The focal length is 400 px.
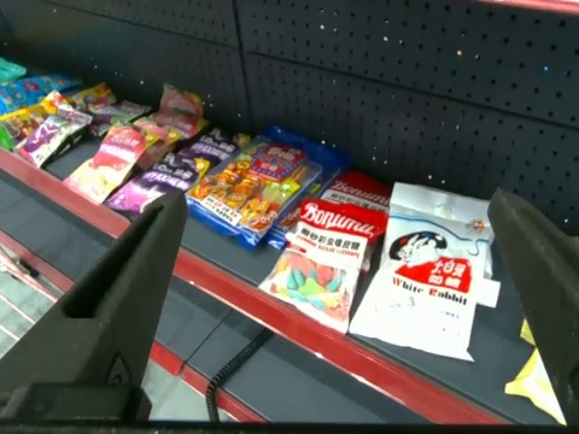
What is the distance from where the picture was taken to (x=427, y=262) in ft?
1.611

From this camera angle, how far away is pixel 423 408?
1.451ft

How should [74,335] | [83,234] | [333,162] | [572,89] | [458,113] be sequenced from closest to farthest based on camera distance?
[74,335] < [572,89] < [458,113] < [333,162] < [83,234]

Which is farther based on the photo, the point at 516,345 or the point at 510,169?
the point at 510,169

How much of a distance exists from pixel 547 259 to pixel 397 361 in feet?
1.297

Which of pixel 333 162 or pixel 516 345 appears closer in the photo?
pixel 516 345

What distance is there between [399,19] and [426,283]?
336 mm

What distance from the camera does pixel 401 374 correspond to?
44.4 centimetres

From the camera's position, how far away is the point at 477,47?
1.540ft

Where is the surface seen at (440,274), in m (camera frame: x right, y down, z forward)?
(0.186, 0.071, 0.479)

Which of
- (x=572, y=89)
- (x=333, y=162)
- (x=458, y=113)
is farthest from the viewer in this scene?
(x=333, y=162)

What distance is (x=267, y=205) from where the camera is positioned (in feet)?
1.962

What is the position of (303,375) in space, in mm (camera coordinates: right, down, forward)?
(31, 340, 848)

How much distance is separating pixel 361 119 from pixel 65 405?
2.011 ft

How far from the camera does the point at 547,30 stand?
0.420 metres

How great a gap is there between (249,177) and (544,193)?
1.416ft

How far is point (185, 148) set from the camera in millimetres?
776

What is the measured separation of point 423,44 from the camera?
0.501 meters

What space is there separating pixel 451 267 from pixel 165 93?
0.693m

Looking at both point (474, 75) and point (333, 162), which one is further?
point (333, 162)

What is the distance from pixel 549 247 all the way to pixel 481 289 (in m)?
0.424

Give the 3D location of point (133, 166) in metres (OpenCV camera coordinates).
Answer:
(-0.273, -0.088, 0.710)

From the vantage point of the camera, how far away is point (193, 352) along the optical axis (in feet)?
2.982
